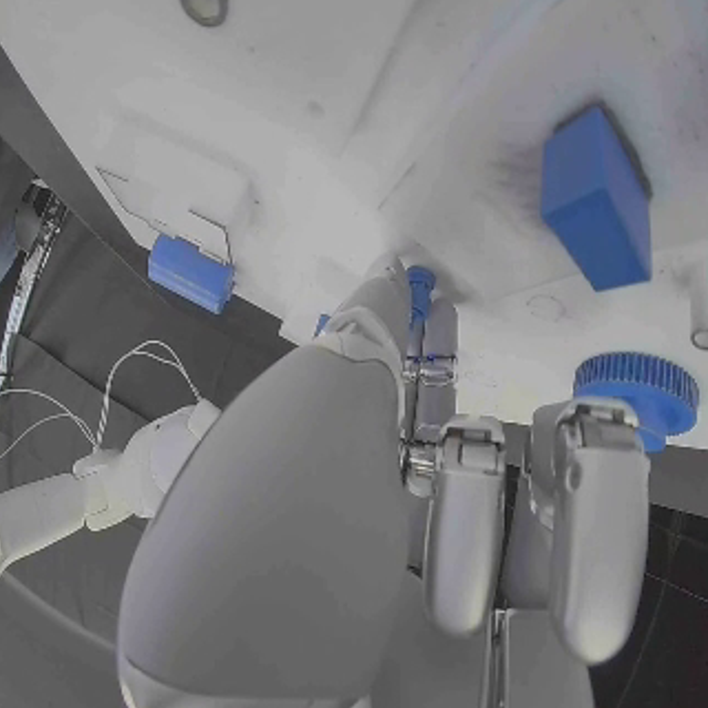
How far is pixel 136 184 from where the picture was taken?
3.93 inches

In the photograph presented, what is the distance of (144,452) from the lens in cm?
34.2

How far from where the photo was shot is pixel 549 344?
0.12m

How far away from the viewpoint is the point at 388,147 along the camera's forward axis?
0.249 feet

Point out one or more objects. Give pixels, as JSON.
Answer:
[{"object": "blue gear", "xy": [638, 390]}]

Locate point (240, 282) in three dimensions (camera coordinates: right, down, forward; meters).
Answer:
(-0.094, -0.049, 0.237)

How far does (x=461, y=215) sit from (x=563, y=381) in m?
0.12

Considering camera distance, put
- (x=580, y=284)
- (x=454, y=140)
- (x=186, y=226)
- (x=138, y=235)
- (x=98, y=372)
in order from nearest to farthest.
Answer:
(x=454, y=140) < (x=580, y=284) < (x=186, y=226) < (x=138, y=235) < (x=98, y=372)

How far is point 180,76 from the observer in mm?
68

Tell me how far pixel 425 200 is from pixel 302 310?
0.13 meters

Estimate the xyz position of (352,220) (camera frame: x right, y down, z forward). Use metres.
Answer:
(0.000, -0.041, 0.112)

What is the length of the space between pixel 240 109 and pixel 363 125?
40mm

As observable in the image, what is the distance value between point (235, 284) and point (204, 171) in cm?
15.0

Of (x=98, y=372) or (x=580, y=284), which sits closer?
(x=580, y=284)

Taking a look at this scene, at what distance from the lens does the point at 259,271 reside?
0.649 ft

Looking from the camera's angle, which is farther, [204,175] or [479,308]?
[479,308]

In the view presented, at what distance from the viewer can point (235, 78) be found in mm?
61

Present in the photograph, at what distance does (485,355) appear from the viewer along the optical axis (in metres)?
0.17
